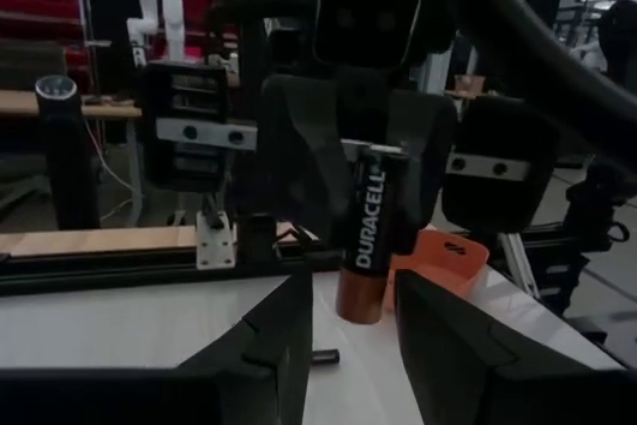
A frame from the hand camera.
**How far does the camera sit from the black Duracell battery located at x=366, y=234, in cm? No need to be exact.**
10

